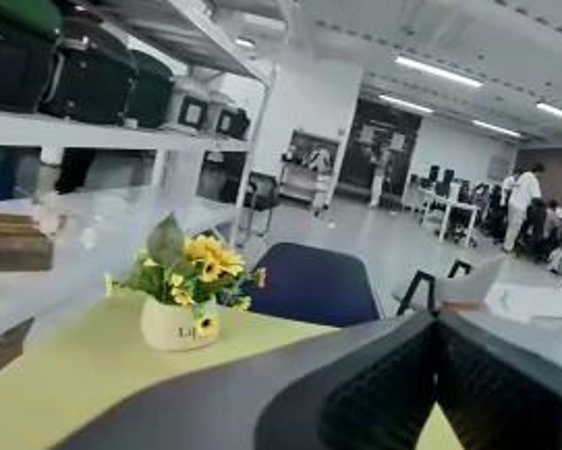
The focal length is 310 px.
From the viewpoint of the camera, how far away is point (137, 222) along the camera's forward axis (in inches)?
59.90

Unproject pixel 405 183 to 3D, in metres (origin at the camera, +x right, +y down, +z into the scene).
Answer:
(1.971, -0.646, 4.824)

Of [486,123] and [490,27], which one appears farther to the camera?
[486,123]

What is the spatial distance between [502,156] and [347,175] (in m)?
2.666

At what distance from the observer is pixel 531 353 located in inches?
2.35

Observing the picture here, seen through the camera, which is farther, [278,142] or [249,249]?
[278,142]

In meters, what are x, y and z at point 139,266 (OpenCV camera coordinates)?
(-0.226, 0.068, 0.542)

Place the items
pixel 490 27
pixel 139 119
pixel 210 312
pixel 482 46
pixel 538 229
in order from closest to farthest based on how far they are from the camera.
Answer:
pixel 210 312 < pixel 139 119 < pixel 490 27 < pixel 482 46 < pixel 538 229

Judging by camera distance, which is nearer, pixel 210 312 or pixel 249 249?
pixel 210 312

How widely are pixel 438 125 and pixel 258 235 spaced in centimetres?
321.9

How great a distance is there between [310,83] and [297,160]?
1295mm

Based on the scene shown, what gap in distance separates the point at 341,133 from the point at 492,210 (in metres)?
2.779

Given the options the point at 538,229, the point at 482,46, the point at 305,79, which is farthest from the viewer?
the point at 305,79

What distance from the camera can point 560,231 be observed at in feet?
11.197

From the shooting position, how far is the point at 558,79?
2633 millimetres

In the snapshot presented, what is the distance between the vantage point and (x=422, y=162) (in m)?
4.581

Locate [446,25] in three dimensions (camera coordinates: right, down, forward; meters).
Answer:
(1.556, -2.065, 2.490)

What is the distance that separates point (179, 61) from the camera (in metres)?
2.059

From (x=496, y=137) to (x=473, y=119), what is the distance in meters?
0.559

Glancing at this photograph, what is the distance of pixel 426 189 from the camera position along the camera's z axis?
177.94 inches

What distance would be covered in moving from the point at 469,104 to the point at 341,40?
7.519ft

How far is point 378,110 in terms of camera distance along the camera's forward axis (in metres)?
4.704

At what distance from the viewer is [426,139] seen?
4.471 metres
